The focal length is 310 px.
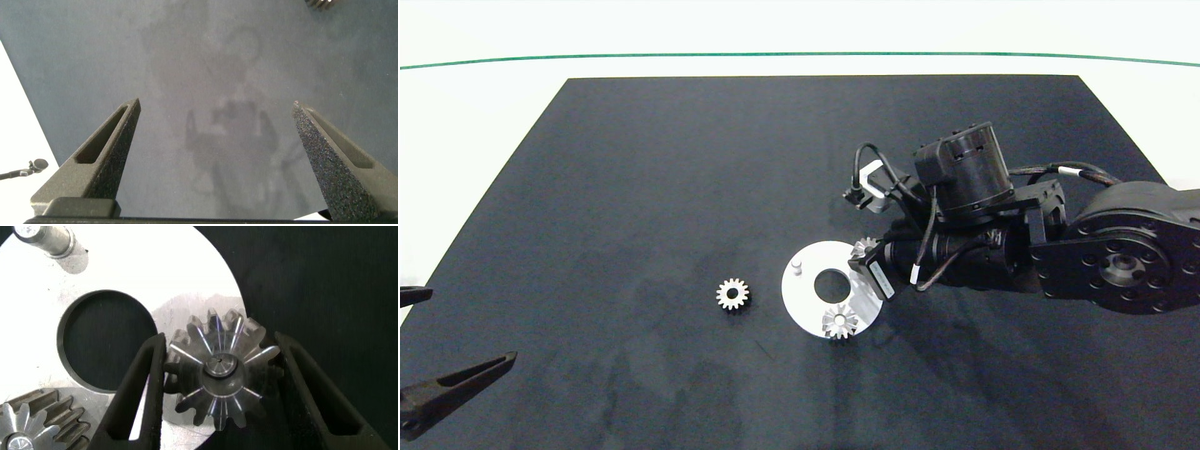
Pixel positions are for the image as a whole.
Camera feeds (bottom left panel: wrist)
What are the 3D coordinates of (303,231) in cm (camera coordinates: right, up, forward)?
(5.0, 5.1, 15.4)

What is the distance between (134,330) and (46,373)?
48 millimetres

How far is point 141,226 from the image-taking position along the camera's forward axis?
146 millimetres

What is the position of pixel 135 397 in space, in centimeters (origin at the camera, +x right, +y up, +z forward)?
(-1.9, -1.8, 9.2)

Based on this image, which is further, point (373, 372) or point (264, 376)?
point (373, 372)

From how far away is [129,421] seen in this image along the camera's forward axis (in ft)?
0.285

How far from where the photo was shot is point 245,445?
0.161 m

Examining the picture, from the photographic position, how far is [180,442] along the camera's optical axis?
6.02 inches

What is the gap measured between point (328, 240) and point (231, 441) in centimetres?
11.1

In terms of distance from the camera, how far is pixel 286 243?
154 millimetres

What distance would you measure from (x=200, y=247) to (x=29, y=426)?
109mm

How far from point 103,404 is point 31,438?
0.036 meters

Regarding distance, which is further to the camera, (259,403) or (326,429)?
(259,403)

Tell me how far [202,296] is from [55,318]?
72mm

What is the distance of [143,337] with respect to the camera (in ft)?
0.514

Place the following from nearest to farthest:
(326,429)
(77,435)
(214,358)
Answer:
(326,429) < (214,358) < (77,435)

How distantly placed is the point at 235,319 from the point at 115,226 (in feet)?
0.254

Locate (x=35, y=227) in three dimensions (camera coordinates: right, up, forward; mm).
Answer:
(-64, 43, 122)

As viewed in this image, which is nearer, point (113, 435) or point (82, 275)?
point (113, 435)

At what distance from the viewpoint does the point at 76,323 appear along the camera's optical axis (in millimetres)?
156

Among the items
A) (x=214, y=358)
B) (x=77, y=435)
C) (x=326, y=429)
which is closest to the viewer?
(x=326, y=429)

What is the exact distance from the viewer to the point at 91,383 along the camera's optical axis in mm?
158

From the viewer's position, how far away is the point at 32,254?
0.480 ft
